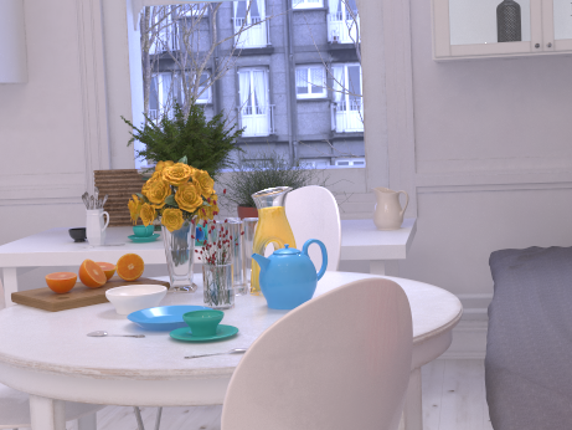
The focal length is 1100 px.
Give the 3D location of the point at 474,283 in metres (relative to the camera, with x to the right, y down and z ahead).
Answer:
(0.79, 0.29, 4.64)

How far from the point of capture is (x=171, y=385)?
6.86 feet

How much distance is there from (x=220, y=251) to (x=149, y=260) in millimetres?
1200

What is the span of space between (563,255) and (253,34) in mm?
4371

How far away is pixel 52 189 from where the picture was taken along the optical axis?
4882mm

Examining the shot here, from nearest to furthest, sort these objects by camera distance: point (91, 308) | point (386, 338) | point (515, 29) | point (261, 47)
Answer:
point (386, 338) < point (91, 308) < point (515, 29) < point (261, 47)

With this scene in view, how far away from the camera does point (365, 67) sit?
4649 mm

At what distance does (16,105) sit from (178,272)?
2.32 m

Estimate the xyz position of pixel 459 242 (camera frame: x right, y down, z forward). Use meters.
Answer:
(0.73, 0.12, 4.63)

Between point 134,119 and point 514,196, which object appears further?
point 134,119

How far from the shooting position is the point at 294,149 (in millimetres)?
8087

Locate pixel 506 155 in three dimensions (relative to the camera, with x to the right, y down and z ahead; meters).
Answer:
(0.92, -0.25, 4.56)

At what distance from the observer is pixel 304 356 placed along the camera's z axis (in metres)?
1.63

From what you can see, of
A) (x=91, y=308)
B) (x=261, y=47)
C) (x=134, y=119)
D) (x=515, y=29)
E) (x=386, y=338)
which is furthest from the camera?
(x=261, y=47)

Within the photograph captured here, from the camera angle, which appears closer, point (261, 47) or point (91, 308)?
point (91, 308)

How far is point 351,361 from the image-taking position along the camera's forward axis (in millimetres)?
1682

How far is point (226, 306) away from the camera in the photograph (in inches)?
103

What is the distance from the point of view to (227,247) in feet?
9.37

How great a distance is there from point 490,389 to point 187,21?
20.0ft

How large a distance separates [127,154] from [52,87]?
17.4 inches

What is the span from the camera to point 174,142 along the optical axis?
4.15 m

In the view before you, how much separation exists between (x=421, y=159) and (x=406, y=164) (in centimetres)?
7

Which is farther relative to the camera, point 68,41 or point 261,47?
point 261,47
